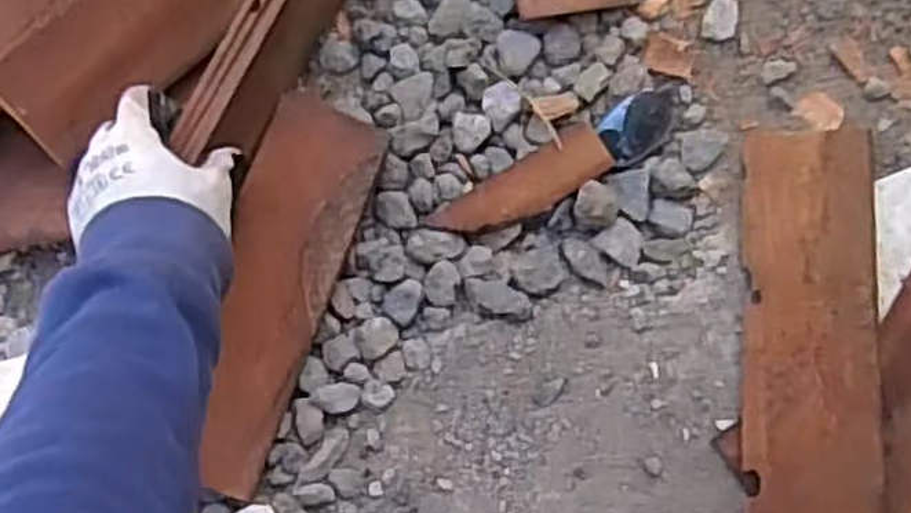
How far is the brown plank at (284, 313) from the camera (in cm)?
61.9
